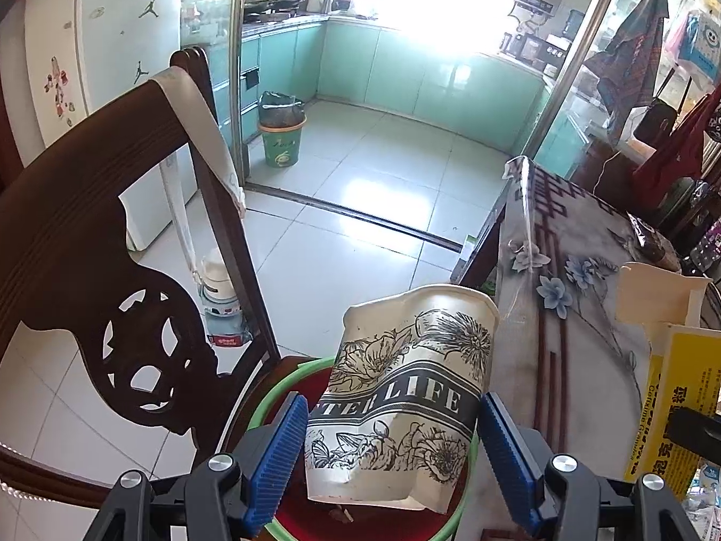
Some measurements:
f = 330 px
the crushed paper cup measured width: 0.054 m
the green waste bin vs the crushed paper cup closest: the crushed paper cup
